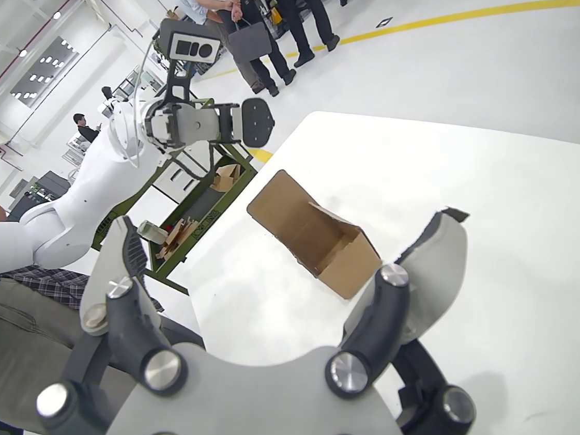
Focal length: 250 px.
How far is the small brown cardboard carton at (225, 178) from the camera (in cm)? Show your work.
True size: about 14.4 cm
Endpoints: (220, 192), (231, 164)
Apparent size = sqrt((231 - 220)^2 + (192 - 164)^2) = 30 px
Distance from the camera = focal length * true size / apparent size = 250 * 14.4 / 30 = 120.0 cm
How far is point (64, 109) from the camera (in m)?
4.63
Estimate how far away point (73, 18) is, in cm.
455.6
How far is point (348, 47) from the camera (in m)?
2.19
